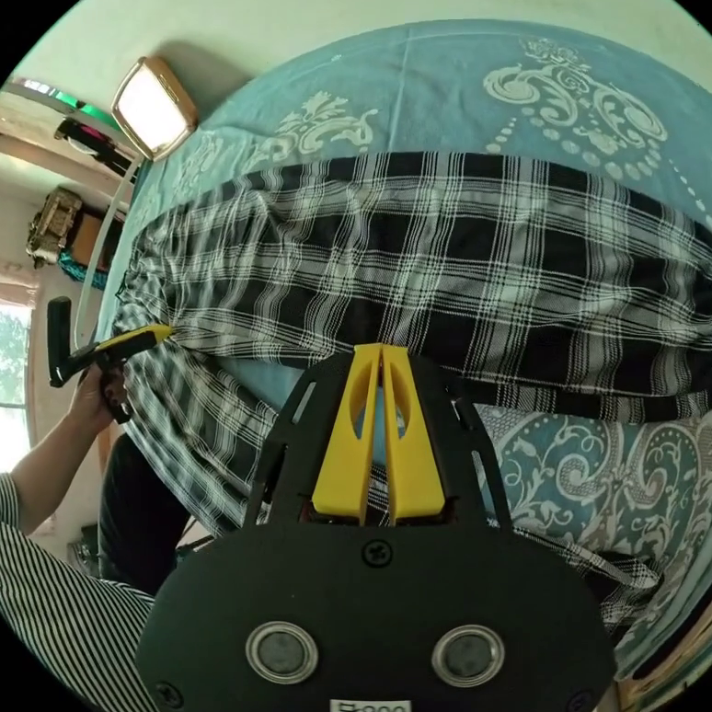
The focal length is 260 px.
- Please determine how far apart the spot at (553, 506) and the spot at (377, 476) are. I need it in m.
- 0.124 m
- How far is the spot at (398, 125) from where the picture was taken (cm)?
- 20.2 cm
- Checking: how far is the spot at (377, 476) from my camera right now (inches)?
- 6.7 in
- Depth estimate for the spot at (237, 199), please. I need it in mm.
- 303 mm
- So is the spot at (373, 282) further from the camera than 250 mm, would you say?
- nope
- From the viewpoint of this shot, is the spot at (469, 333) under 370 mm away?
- yep
